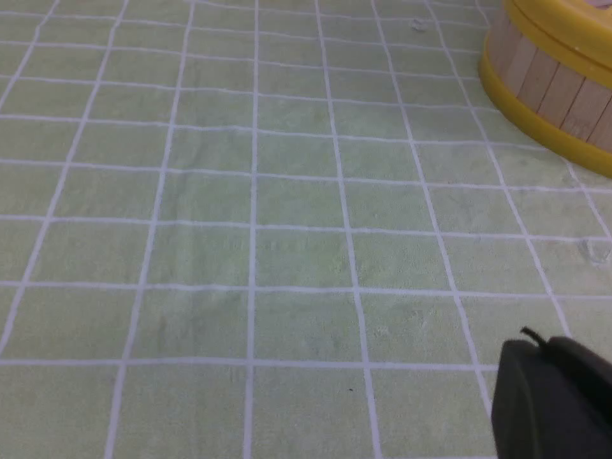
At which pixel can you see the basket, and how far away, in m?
(597, 111), 0.331 m

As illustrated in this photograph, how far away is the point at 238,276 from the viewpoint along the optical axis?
0.259 meters

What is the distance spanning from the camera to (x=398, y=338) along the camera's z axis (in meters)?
0.246

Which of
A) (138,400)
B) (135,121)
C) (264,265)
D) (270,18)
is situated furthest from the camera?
(270,18)

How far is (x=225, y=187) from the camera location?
0.299 m

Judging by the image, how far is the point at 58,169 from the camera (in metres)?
0.292

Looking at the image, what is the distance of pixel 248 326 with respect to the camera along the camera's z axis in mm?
241

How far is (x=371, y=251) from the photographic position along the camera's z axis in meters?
0.280

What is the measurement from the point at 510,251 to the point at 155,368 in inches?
7.14

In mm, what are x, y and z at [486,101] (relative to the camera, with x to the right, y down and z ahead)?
(122, -87, 391)

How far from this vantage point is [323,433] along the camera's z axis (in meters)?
0.212

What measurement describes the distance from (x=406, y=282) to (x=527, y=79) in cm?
17.3

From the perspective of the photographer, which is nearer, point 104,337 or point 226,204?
point 104,337

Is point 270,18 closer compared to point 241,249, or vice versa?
point 241,249

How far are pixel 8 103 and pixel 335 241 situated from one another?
19.9cm

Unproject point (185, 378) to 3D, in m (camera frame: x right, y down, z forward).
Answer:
(-0.046, 0.057, 0.221)

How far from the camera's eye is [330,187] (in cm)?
31.0
